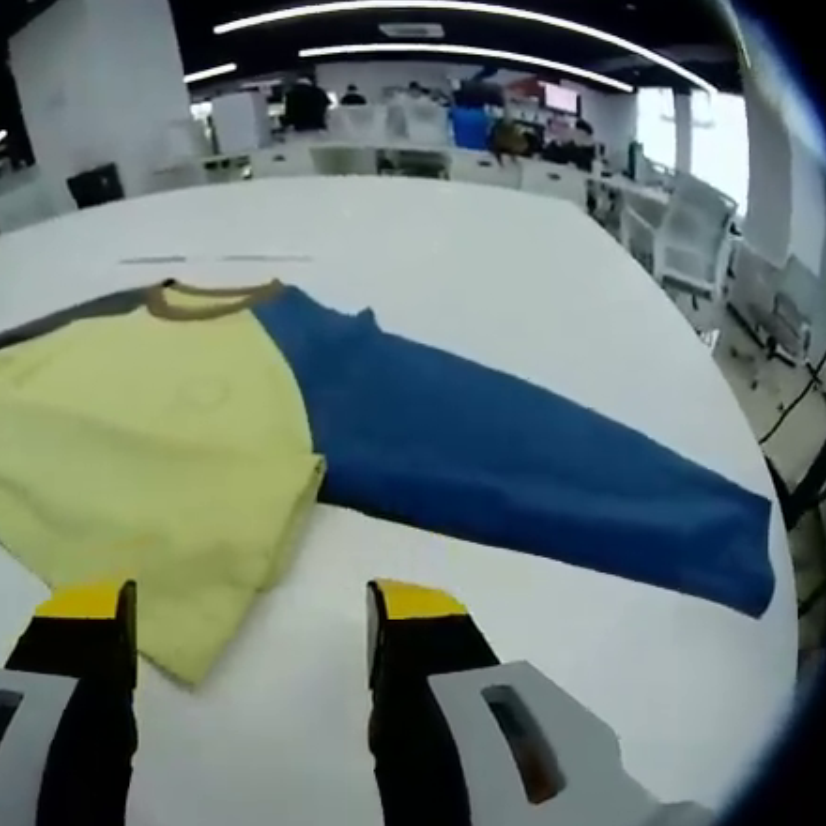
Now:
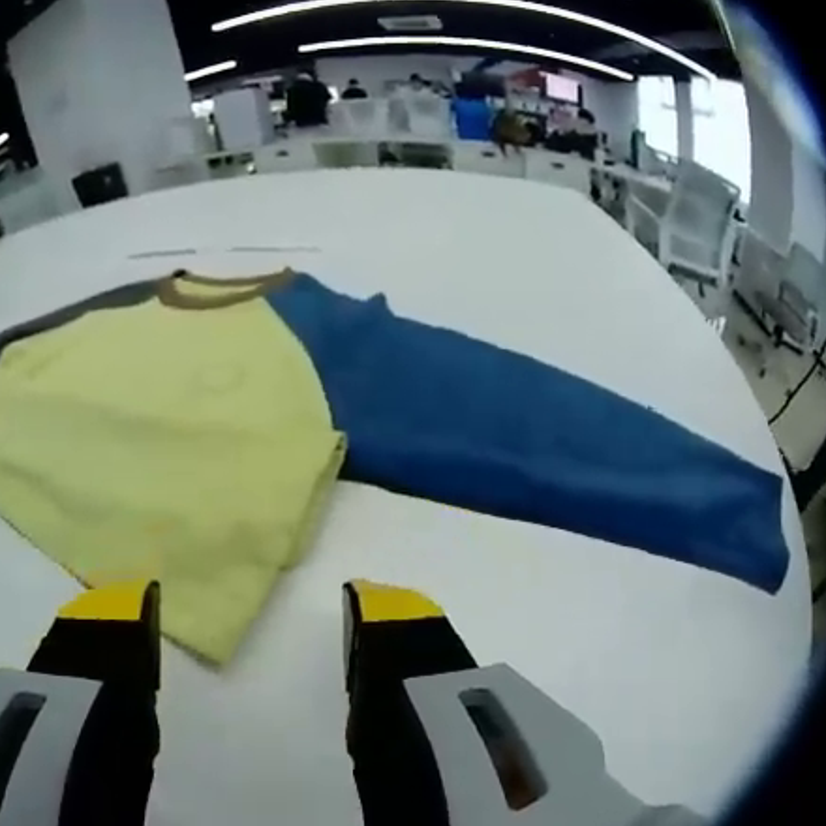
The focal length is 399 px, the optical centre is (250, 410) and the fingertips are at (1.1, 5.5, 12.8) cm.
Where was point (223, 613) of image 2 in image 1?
[198, 633]
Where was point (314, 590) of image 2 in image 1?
[293, 611]
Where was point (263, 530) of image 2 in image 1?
[241, 551]
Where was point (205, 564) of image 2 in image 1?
[182, 583]
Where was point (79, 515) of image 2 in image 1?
[62, 528]
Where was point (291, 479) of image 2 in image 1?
[271, 500]
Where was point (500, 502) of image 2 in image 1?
[484, 527]
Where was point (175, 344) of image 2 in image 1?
[161, 356]
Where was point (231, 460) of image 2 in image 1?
[211, 479]
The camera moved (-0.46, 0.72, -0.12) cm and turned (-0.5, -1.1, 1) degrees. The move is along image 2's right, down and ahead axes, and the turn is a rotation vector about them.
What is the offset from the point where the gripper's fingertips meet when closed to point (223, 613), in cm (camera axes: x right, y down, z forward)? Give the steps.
Match in image 1: (198, 633)
Lens distortion: too large to triangulate
Depth by eye ~ 13.4 cm
Right of the camera ~ -1.0 cm
Down from the camera ~ 7.5 cm
From the fingertips = (right, down, depth) - fingertips = (-1.0, 7.5, 13.4) - (1.1, 5.5, 12.8) = (-2.1, 2.0, 0.6) cm
Between the fingers? no
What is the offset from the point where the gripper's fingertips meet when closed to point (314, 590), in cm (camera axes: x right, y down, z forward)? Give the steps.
Match in image 1: (293, 611)
Lens distortion: too large to triangulate
Depth by eye ~ 13.7 cm
Right of the camera ~ 2.4 cm
Down from the camera ~ 6.7 cm
From the fingertips = (right, down, depth) - fingertips = (2.4, 6.7, 13.7) - (1.1, 5.5, 12.8) = (1.3, 1.2, 0.9) cm
Between the fingers? maybe
